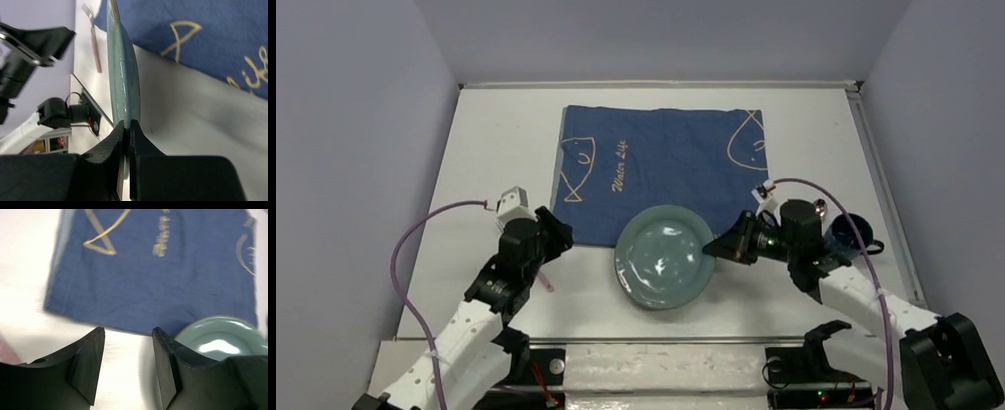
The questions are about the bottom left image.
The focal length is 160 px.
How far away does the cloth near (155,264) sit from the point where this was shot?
about 298 mm
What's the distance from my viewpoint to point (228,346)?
about 299 mm
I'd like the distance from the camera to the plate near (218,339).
about 294 mm
